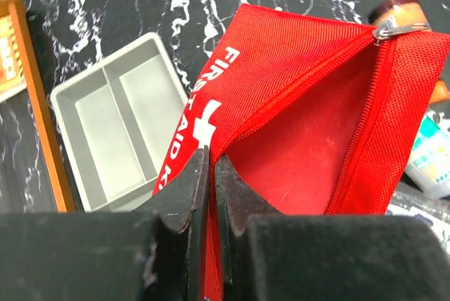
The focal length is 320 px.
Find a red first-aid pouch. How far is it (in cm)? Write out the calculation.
Position in the image: (313, 104)
Edges: (192, 95), (415, 132)
Span in the image = √((415 - 192)² + (132 - 95)²) = 226 px
Physical span ≈ 11.1 cm
Depth = focal length × physical span / span in the image = 320 × 11.1 / 226 = 15.7 cm
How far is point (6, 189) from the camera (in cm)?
37.9
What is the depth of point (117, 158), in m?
0.354
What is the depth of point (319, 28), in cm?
15.8
